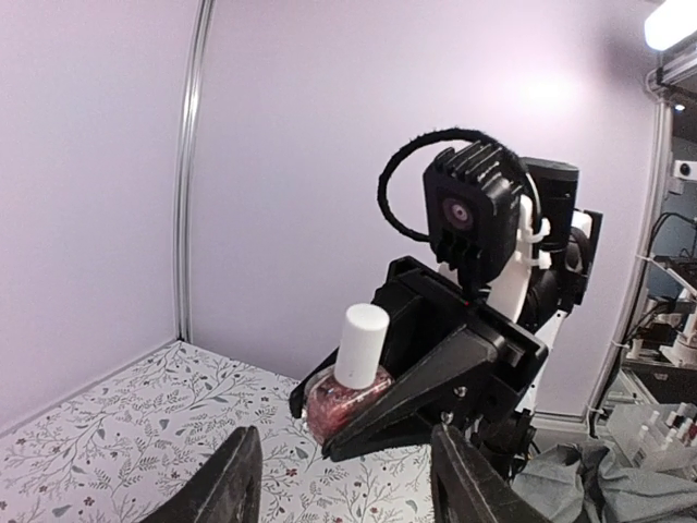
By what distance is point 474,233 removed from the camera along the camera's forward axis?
0.134 metres

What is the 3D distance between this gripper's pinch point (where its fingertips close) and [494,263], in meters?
0.090

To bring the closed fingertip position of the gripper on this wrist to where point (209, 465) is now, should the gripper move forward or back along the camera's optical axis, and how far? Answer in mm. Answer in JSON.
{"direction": "back", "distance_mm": 25}

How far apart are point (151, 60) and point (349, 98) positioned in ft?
1.466

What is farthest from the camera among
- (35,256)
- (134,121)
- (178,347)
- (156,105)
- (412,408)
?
(178,347)

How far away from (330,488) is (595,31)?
951 millimetres

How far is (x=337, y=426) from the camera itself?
138 mm

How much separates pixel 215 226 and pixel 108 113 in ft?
1.195

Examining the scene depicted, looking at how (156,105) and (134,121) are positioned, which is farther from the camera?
(156,105)

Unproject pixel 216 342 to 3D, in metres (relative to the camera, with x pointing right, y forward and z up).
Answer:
(-0.335, 0.910, -0.224)

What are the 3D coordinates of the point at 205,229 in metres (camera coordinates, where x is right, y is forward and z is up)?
(-0.340, 0.858, 0.066)

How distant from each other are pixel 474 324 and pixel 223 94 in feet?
2.688

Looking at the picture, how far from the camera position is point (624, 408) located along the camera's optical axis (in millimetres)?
598

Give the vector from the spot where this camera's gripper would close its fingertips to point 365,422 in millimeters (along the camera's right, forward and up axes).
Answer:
(8, 44, -14)

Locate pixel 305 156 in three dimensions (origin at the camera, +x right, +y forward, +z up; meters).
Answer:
(-0.083, 0.752, 0.208)

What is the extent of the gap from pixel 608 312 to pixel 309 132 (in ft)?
2.368

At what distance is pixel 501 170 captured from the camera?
0.411 feet

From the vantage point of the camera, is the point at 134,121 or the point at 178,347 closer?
the point at 134,121

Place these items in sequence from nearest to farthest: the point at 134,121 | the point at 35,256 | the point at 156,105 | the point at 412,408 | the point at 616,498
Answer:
the point at 412,408, the point at 616,498, the point at 35,256, the point at 134,121, the point at 156,105

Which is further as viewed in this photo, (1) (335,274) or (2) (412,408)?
(1) (335,274)

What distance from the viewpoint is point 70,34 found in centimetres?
45.2

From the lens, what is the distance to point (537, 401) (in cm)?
69.3

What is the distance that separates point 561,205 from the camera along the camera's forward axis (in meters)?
0.198

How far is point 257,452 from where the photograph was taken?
9.2cm

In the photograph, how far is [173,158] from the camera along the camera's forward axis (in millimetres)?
809

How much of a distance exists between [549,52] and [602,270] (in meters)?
0.438

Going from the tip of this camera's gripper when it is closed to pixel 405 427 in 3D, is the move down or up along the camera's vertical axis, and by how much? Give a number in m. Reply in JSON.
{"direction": "down", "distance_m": 0.031}
